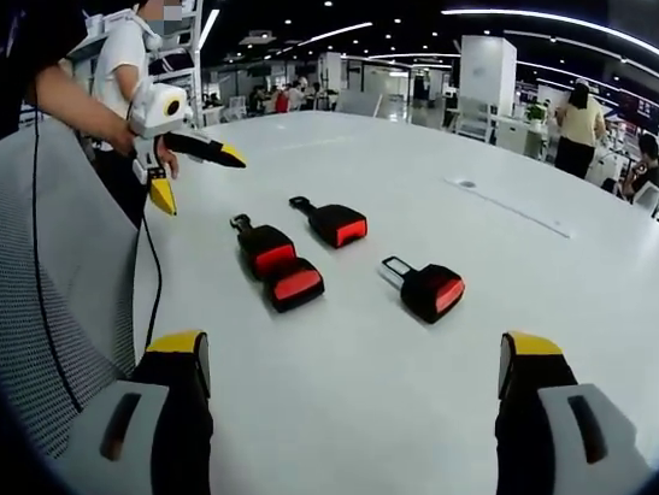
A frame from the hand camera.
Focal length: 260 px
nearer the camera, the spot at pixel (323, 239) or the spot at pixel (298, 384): the spot at pixel (298, 384)
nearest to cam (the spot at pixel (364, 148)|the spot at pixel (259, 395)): the spot at pixel (259, 395)
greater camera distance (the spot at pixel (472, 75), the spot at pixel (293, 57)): the spot at pixel (293, 57)
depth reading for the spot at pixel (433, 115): 453.1 cm
